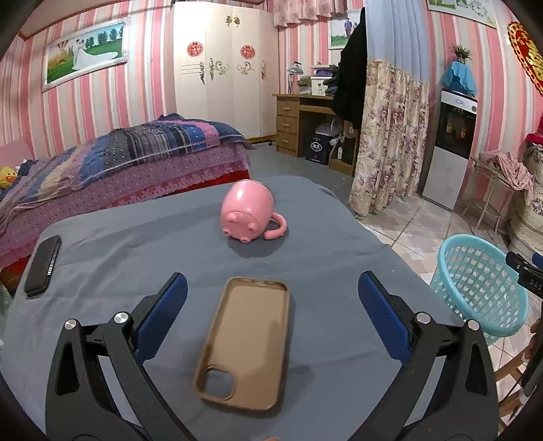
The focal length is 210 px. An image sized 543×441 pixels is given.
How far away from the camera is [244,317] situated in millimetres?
203

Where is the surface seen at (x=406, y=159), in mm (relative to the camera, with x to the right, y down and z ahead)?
(963, -400, 1234)

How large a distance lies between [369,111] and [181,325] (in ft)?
3.786

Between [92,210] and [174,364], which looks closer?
[174,364]

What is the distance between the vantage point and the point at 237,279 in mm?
243

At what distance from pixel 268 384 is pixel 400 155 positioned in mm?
1410

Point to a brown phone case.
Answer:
(248, 339)

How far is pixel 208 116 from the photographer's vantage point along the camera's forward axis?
7.727 feet

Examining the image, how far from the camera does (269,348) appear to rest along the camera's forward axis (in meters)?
0.173

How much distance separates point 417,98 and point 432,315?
4.872 ft

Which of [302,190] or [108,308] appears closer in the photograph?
[108,308]

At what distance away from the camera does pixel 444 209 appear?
54.68 inches

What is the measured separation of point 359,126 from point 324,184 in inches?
22.80

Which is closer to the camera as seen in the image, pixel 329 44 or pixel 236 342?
pixel 236 342

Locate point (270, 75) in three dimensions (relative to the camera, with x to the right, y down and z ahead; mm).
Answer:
(-14, -2057, 2594)

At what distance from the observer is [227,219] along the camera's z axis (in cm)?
28.6

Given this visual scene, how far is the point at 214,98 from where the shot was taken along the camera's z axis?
90.00 inches

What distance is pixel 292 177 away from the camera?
1.629 feet
